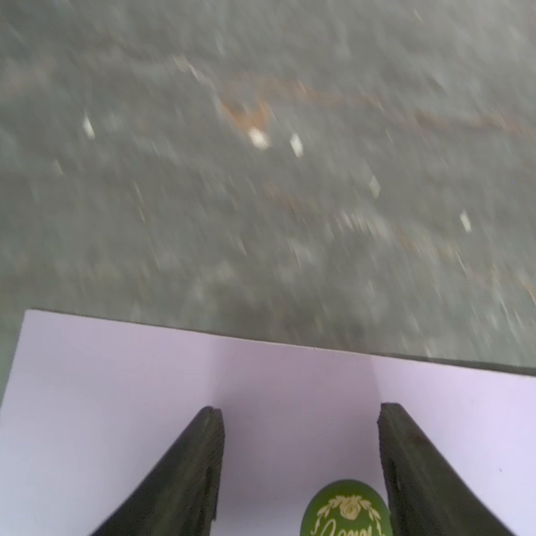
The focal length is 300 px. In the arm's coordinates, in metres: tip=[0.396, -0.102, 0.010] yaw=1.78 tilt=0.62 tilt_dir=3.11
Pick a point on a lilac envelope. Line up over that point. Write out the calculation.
Lilac envelope: at (95, 394)
Where the gripper would land: (299, 424)
Error right in the picture: about -0.061 m
Error up in the picture: about 0.012 m
Picture right, in the arm's axes = (cos(yaw), sin(yaw)) = (cos(1.78), sin(1.78)) = (-0.208, 0.978)
Picture up, in the arm's axes = (-sin(yaw), cos(yaw)) = (-0.978, -0.208)
Move = error right * picture right + error up * picture up = -0.061 * (-0.208, 0.978) + 0.012 * (-0.978, -0.208) = (0.001, -0.062) m
New position = tip + move = (0.396, -0.102) + (0.001, -0.062) = (0.397, -0.164) m
Distance to move = sqrt(0.001^2 + (-0.062)^2) = 0.062 m
Lined up before the move (within 0.02 m)? 0.062 >= 0.02, so no
